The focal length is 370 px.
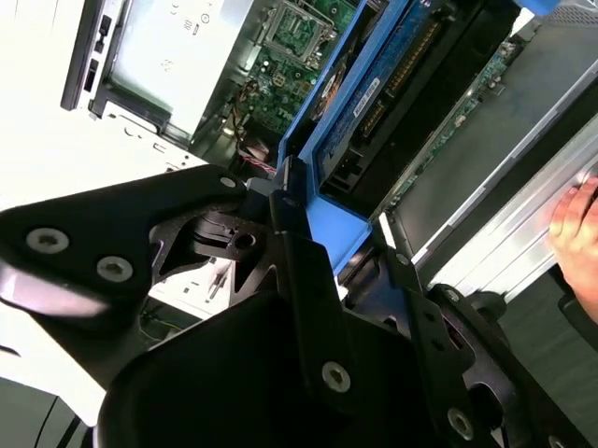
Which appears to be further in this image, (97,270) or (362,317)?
(362,317)

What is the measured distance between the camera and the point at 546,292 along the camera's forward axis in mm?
1614

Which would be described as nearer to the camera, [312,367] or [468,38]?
[312,367]

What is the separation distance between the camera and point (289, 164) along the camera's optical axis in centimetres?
15.5

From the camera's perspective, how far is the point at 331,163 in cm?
14.1

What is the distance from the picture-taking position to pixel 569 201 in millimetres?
484

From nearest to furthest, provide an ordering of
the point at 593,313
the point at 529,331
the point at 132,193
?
the point at 132,193 → the point at 593,313 → the point at 529,331

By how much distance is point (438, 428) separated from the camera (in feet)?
0.222

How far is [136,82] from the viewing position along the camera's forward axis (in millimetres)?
294

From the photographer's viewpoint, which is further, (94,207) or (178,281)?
(178,281)

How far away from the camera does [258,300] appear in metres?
0.083

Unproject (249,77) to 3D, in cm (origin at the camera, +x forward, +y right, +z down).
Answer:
(42.0, -5.5, -16.6)

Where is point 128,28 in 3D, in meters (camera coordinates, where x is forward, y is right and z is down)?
(0.273, -0.127, -0.145)

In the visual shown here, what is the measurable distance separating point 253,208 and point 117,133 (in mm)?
240

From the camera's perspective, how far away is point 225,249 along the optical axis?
0.110 m

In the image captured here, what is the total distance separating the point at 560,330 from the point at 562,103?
186.8 centimetres

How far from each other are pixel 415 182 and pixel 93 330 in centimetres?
45.8

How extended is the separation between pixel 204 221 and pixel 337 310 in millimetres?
46

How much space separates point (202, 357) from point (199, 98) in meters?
0.272

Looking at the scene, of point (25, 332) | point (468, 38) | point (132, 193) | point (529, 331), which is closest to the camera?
point (25, 332)

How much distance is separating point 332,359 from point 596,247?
0.551 meters

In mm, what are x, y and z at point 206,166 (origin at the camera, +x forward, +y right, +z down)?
(112, -28, -17)

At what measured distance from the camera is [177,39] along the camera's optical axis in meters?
0.277
